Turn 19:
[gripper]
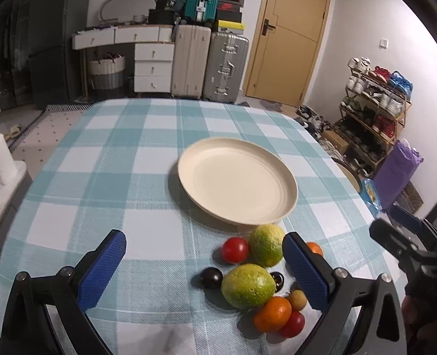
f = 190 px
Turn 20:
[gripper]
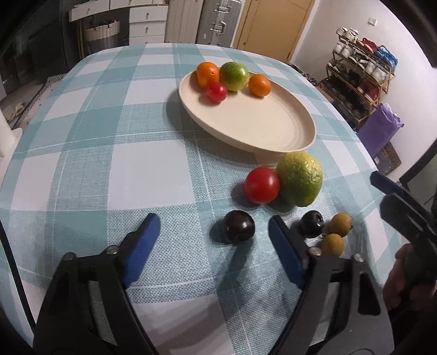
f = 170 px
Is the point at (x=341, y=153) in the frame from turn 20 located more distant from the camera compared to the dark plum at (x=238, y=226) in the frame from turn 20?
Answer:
Yes.
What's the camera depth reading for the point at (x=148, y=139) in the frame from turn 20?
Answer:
Roughly 18.4 centimetres from the viewpoint.
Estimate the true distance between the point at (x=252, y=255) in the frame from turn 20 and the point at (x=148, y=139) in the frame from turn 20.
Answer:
They're about 16.6 centimetres apart.
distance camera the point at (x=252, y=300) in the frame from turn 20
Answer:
That's 11.0 centimetres.
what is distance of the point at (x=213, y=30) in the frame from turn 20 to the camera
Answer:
Roughly 126.1 centimetres from the viewpoint.
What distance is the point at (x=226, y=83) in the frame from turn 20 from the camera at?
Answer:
Approximately 24.8 centimetres.
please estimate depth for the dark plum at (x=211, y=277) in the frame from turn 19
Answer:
Close to 19.1 centimetres.
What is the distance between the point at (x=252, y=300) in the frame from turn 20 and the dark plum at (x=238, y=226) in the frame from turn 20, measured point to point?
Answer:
Close to 7.1 centimetres.
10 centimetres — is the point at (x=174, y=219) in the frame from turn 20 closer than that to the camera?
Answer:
No.
